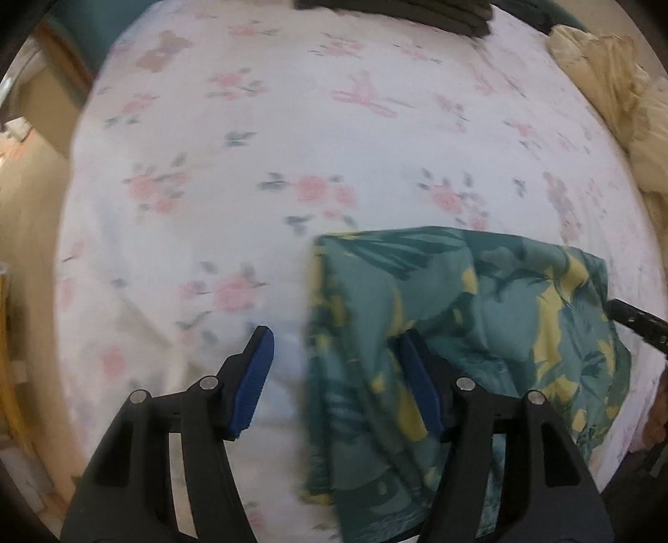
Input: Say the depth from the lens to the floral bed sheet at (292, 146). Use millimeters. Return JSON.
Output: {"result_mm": 153}
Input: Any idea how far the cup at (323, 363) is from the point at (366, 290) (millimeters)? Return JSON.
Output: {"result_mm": null}
